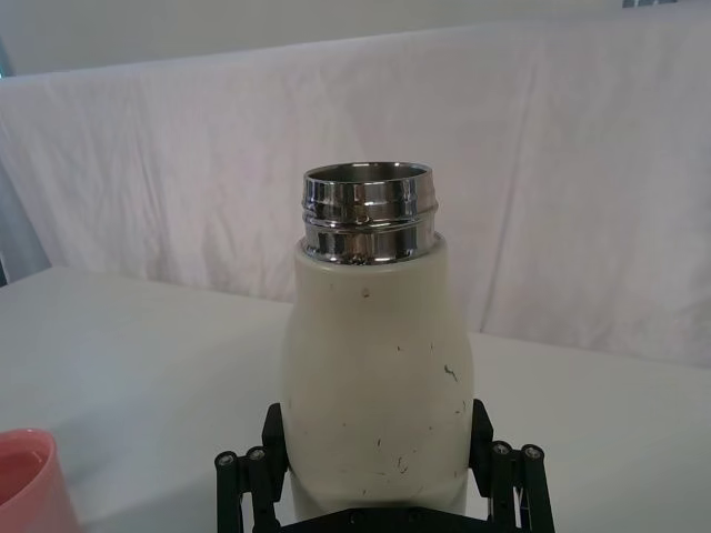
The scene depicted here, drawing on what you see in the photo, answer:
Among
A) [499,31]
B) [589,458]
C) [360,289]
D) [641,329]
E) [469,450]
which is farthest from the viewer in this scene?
[641,329]

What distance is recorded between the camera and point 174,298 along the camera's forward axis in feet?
1.985

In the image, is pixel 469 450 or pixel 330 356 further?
pixel 469 450

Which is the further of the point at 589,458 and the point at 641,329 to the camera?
the point at 641,329

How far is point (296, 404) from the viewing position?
14.4 cm

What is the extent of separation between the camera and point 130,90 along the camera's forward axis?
2.046 ft

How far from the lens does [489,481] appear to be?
151 mm

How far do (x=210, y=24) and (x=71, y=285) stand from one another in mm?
538

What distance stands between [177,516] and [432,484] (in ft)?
0.753

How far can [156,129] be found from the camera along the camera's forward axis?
63.0 centimetres

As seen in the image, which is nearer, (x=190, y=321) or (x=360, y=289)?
(x=360, y=289)

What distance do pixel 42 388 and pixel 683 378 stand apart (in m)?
0.609

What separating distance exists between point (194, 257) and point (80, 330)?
20.2cm

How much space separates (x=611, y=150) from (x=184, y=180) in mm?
547

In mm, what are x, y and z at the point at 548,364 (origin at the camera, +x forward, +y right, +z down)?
(417, 180, 87)

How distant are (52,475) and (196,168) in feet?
1.550

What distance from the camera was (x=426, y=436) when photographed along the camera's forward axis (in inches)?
5.50

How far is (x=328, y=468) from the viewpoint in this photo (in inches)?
5.60

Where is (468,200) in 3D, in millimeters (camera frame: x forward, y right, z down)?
(475, 118, -79)

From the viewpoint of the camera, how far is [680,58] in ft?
1.204

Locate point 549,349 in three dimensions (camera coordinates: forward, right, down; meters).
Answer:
(0.439, 0.191, 0.077)

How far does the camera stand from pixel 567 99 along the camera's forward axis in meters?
0.406

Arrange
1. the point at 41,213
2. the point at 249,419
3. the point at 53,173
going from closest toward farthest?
the point at 249,419, the point at 53,173, the point at 41,213
